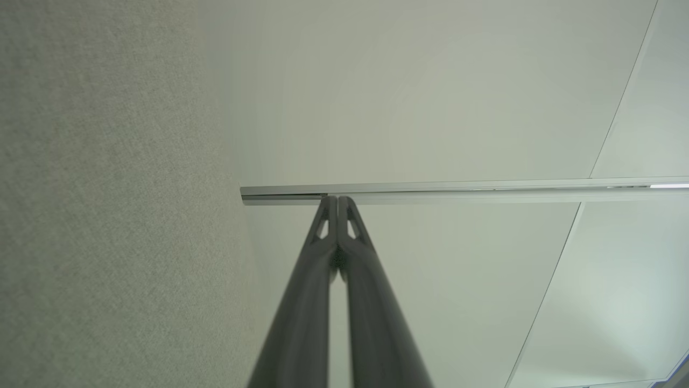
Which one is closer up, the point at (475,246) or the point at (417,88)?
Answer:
The point at (417,88)
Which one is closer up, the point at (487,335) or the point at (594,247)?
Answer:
The point at (594,247)
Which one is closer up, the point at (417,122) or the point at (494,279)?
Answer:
The point at (417,122)
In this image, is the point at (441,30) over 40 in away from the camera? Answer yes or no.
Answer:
No
